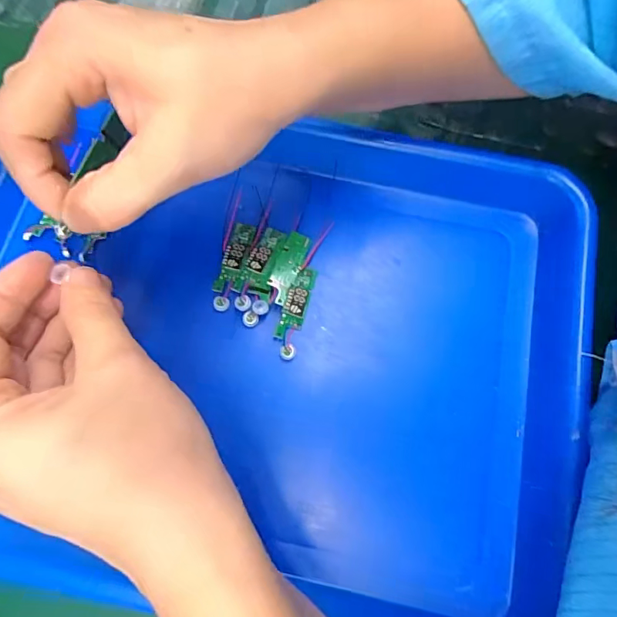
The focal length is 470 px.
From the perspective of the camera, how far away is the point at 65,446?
0.435 feet

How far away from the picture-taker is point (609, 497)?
170mm

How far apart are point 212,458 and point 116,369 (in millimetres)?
42

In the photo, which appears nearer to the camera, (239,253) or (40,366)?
(40,366)

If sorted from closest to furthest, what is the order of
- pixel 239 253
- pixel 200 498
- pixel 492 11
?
pixel 200 498, pixel 492 11, pixel 239 253

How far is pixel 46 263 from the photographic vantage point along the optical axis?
177 millimetres

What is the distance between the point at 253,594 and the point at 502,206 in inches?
9.12

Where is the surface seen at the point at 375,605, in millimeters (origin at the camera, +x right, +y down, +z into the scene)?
(30, 132, 206)

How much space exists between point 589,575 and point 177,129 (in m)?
0.21

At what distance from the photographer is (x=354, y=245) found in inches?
10.45

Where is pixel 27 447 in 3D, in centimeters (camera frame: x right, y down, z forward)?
(-7.9, 3.9, 13.0)

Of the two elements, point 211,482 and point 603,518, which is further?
point 603,518

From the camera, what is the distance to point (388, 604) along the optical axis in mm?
208

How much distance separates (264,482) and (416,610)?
9.1 centimetres

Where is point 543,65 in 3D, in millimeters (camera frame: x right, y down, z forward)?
(105, -109, 209)

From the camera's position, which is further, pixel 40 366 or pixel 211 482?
pixel 40 366

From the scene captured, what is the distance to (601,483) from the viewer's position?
0.18 m

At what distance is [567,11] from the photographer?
0.20 m

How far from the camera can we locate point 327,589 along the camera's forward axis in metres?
0.21

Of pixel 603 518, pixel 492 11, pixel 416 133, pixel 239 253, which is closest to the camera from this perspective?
pixel 603 518

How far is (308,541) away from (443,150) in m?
0.21

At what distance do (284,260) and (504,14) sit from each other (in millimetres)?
146

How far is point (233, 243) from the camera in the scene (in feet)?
0.85
